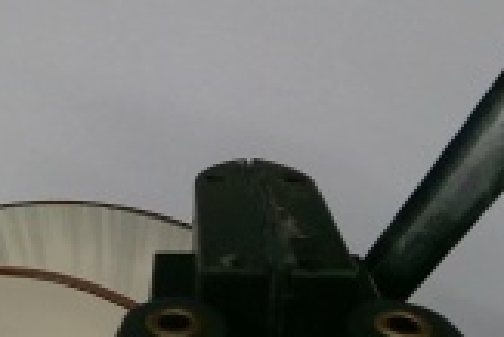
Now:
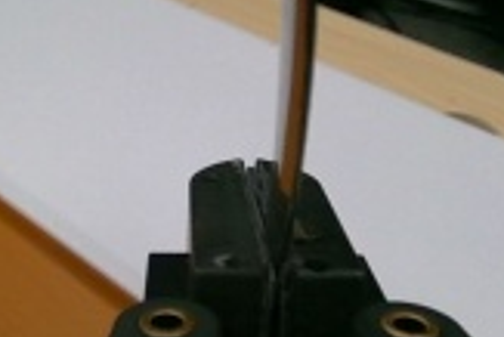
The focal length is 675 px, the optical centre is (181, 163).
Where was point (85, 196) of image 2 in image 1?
out of view
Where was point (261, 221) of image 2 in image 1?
on the gripper
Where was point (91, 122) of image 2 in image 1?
out of view
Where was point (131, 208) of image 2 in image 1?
out of view
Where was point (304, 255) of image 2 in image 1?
on the gripper
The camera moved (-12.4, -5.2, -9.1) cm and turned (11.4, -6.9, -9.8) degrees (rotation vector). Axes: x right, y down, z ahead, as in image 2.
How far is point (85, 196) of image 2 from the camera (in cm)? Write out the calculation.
In image 1: out of view, so can't triangulate
Depth: about 39.6 cm
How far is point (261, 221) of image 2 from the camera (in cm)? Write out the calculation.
In image 1: it moves with the camera, so can't triangulate
Depth: about 9.0 cm
